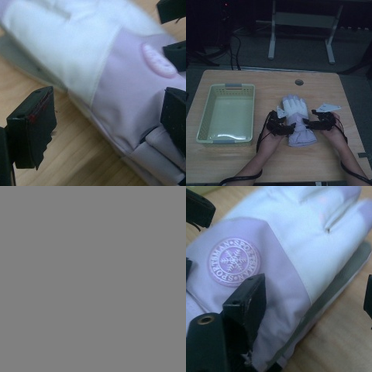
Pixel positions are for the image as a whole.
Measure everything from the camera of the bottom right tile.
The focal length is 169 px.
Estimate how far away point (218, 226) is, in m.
0.088
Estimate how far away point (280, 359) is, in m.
0.093
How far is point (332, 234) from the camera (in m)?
0.095
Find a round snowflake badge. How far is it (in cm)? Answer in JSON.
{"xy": [235, 260], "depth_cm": 8.1}
